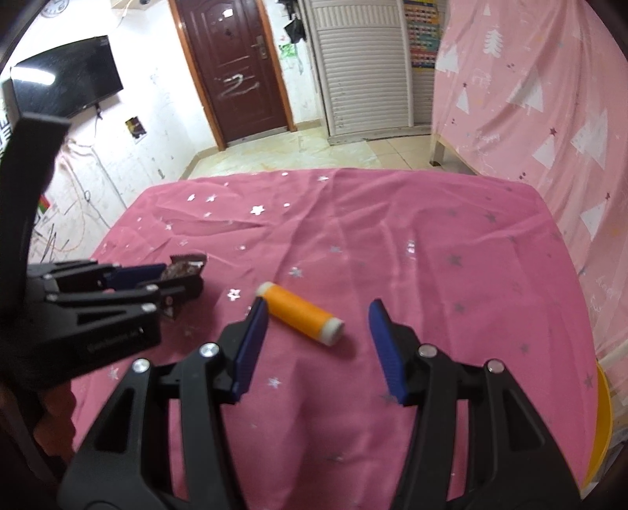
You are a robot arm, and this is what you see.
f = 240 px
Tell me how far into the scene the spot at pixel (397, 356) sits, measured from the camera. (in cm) 7.4 cm from the camera.
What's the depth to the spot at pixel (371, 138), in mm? 1937 mm or so.
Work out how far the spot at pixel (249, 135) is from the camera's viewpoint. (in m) About 2.421 m from the camera.
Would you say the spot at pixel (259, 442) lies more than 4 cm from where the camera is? yes
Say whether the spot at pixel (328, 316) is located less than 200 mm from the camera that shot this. yes
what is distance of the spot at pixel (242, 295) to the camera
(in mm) The camera is 163 mm from the spot at pixel (242, 295).
